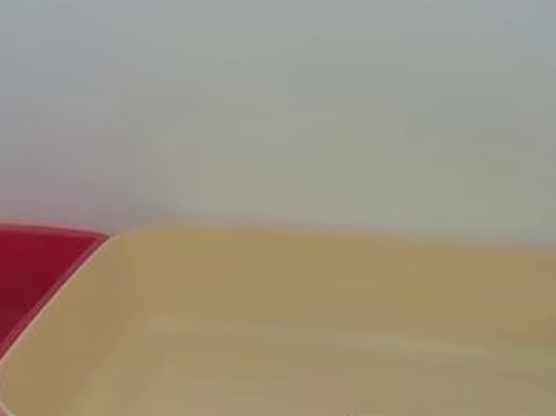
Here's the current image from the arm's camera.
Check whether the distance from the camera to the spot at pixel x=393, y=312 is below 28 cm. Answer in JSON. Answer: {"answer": false}
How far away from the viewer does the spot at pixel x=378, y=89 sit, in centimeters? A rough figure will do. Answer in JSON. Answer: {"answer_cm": 46}
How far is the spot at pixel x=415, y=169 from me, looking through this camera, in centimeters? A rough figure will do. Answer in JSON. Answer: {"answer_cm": 47}
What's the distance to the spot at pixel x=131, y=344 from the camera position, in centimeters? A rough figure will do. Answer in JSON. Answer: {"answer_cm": 47}
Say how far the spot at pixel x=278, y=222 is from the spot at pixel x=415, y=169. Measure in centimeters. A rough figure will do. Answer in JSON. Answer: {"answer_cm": 10}
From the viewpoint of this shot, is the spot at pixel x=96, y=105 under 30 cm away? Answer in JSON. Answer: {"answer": false}
